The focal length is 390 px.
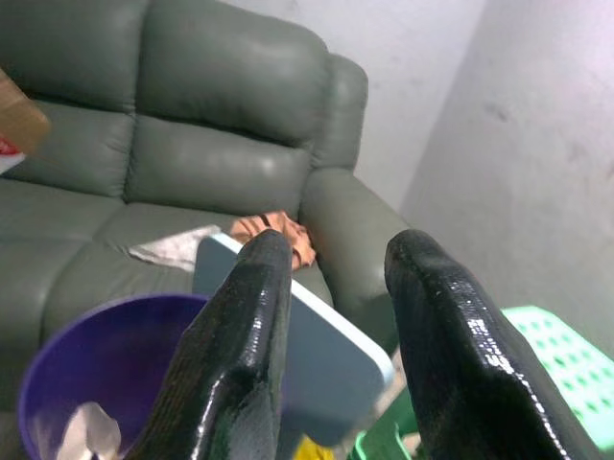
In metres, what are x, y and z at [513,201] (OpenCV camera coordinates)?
(0.587, -0.063, 1.091)

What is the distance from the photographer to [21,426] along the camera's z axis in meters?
0.373

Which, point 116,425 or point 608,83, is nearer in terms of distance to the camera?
point 116,425

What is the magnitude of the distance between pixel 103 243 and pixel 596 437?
97.3cm

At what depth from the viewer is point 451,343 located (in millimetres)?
62

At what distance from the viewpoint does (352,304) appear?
0.830 meters

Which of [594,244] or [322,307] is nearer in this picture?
[322,307]

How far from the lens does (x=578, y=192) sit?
0.908 m

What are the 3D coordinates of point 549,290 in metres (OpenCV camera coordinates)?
(0.589, 0.162, 0.932)

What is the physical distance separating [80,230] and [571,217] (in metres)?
1.172

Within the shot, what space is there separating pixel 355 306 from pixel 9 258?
0.734m

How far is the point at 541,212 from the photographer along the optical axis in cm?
99.6

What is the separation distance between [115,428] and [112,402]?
0.122 ft

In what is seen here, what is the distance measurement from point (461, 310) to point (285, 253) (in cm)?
4.1

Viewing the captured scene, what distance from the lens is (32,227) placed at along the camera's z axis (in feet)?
2.933

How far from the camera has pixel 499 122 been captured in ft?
3.979

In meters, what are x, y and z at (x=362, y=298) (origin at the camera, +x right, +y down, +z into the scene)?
(0.119, 0.159, 0.826)

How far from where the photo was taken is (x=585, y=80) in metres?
0.941

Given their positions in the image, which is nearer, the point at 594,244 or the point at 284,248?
the point at 284,248

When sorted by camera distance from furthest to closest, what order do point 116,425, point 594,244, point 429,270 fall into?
1. point 594,244
2. point 116,425
3. point 429,270

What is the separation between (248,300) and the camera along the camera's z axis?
0.066 meters

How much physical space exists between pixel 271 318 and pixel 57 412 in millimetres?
551

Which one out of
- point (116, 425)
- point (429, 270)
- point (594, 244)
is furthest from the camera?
point (594, 244)
